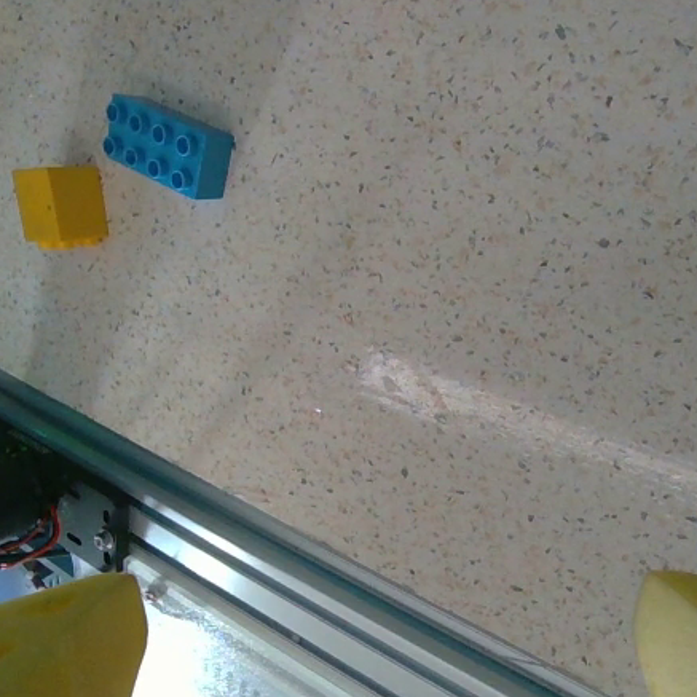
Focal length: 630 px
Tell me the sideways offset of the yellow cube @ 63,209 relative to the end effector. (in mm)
171mm to the left.
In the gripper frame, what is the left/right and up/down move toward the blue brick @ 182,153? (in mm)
93mm to the left; 36mm up.
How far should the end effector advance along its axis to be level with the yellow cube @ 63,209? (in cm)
26.6cm.
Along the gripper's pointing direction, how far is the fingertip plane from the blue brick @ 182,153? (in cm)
23.2cm.
